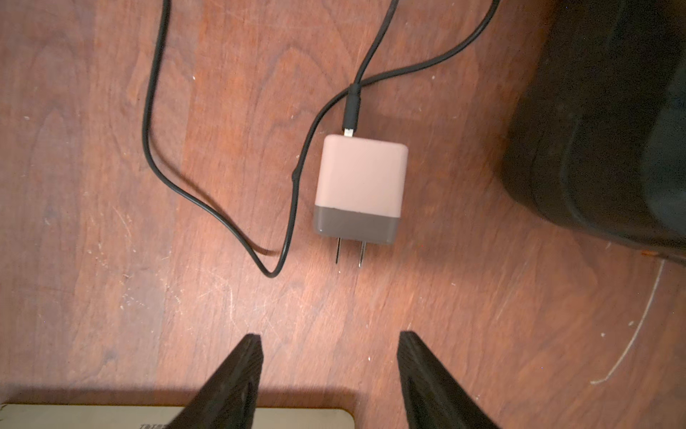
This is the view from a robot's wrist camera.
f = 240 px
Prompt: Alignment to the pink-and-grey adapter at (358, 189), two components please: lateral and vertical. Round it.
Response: 1 cm right, then 5 cm up.

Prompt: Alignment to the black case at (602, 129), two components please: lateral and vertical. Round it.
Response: 9 cm right, then 7 cm up.

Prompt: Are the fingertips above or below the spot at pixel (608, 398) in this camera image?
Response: Above.

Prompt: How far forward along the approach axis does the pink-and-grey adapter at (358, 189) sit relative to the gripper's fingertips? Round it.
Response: 4 cm.

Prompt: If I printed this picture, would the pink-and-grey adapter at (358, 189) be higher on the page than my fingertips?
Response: Yes.

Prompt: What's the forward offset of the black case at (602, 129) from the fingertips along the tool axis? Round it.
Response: 2 cm.

